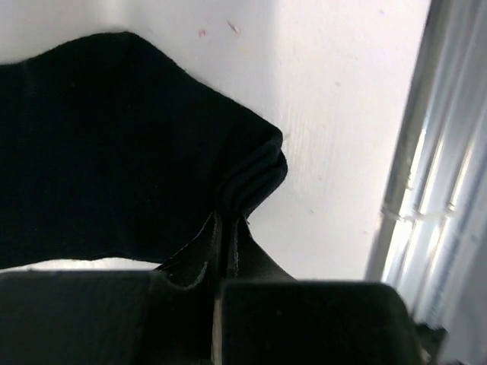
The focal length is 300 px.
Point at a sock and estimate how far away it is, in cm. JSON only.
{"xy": [122, 152], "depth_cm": 13.3}
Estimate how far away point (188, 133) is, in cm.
13.8
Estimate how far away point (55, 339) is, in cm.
2.9
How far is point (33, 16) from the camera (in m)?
0.109
